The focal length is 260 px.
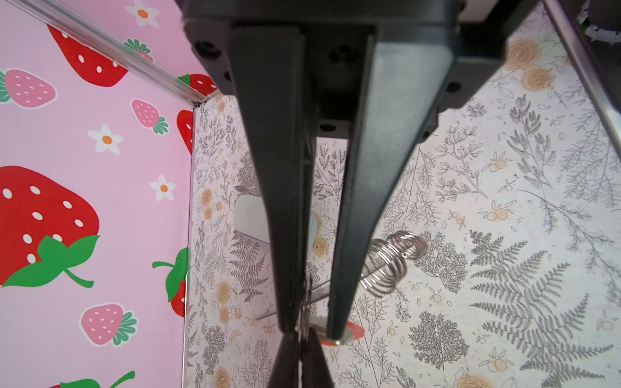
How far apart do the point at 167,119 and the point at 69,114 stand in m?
0.21

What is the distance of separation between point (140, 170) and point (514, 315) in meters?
0.71

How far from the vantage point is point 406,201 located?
1.216ft

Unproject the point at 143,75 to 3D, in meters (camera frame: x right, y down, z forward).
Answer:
(-0.423, -0.281, 0.631)

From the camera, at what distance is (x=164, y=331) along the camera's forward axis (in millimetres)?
545

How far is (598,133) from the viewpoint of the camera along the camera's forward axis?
0.29 metres

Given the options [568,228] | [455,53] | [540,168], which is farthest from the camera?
[540,168]

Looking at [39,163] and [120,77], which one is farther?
[120,77]

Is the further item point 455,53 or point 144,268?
point 144,268

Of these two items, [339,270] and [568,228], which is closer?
[339,270]

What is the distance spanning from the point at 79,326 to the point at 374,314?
1.650ft

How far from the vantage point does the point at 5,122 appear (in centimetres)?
40.9

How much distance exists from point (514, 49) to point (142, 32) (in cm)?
69.6

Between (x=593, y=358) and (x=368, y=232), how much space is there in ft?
1.12

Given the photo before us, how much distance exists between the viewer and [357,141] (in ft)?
0.21

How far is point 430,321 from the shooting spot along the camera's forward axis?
0.33 m

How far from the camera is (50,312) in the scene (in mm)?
404

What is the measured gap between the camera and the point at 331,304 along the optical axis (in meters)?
0.08

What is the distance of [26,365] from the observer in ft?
1.21

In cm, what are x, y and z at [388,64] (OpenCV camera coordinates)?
(1.8, -2.9, 6.1)

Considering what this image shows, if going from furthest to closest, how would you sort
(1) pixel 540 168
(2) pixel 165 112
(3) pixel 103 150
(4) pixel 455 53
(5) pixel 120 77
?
(2) pixel 165 112 → (5) pixel 120 77 → (3) pixel 103 150 → (1) pixel 540 168 → (4) pixel 455 53

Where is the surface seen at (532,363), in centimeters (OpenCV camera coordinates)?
(23.1, 16.4, 27.3)
